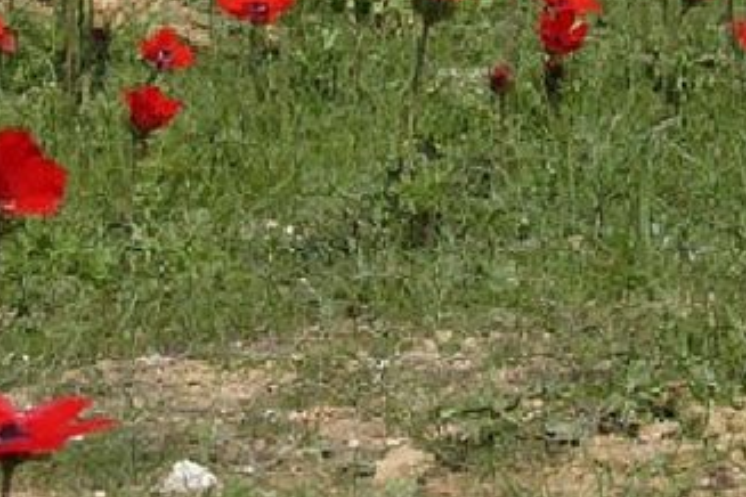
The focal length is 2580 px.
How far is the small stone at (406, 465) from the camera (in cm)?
437.9
